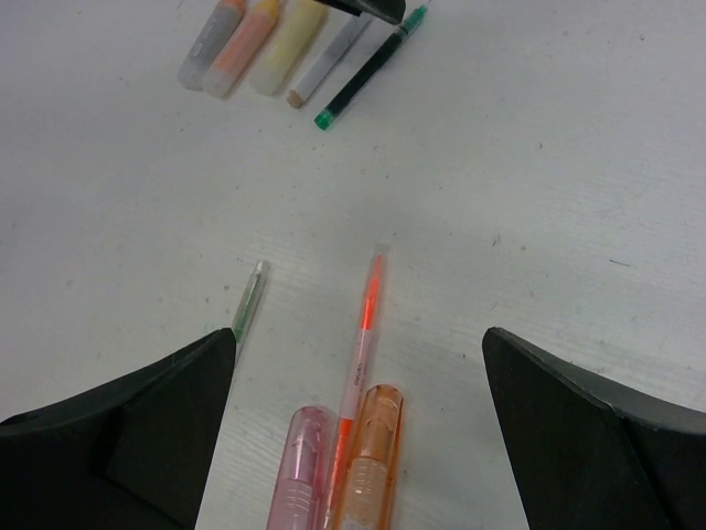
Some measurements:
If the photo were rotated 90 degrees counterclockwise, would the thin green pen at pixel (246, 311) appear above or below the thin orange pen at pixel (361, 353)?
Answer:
Below.
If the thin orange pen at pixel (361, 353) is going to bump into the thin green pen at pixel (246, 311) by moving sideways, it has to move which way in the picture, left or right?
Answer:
Left.
